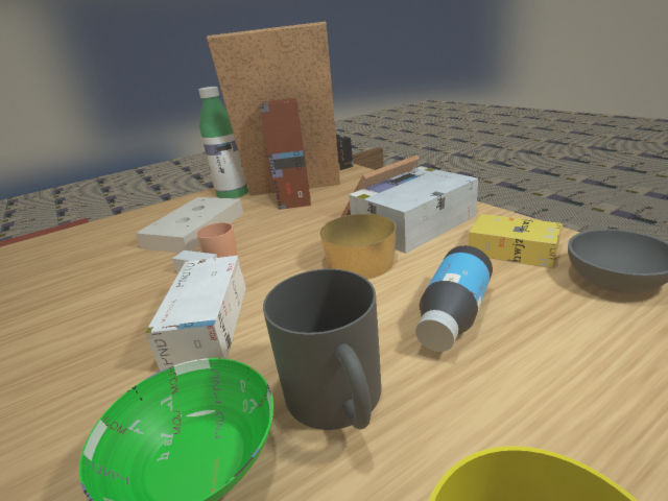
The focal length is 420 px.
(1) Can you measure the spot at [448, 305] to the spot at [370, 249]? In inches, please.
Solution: 4.8 in
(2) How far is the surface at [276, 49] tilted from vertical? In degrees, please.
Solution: 17 deg
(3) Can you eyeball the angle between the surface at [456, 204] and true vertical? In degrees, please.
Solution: 0 deg
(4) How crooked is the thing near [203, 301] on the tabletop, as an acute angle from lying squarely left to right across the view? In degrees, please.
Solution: 87 deg
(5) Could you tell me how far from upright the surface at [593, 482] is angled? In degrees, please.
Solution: 3 deg
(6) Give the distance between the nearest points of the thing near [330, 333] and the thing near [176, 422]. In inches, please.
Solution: 0.4 in
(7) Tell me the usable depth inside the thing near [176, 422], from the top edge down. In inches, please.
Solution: 1.4 in
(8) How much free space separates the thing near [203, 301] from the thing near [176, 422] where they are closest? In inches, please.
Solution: 1.4 in
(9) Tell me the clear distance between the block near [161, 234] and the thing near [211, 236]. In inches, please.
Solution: 1.1 in
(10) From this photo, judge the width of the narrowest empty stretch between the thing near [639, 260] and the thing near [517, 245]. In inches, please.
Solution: 0.4 in
